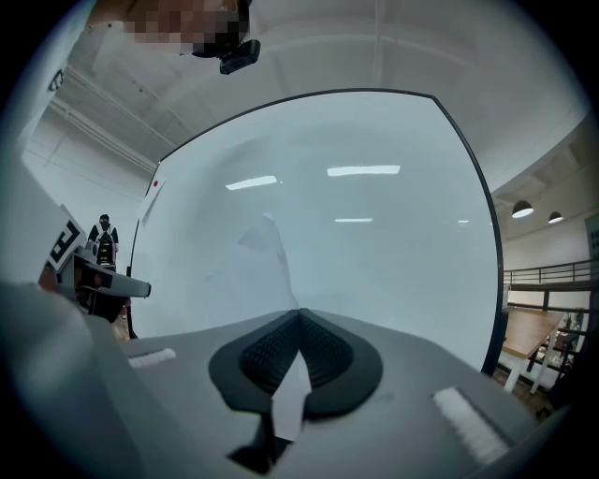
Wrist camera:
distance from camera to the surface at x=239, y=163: 12in
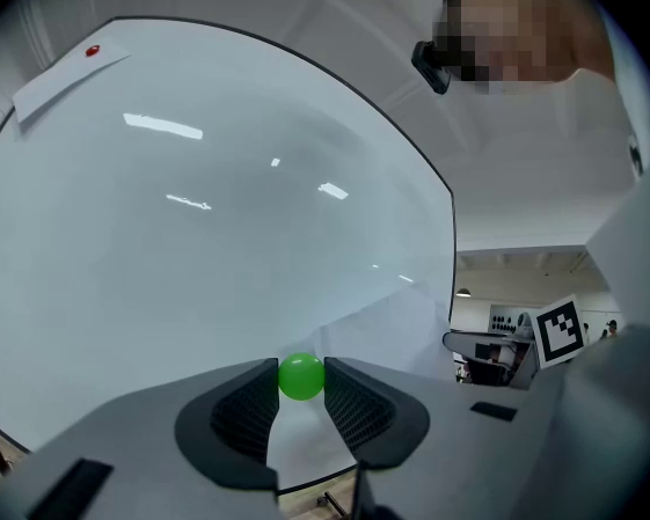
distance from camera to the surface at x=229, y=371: 3in
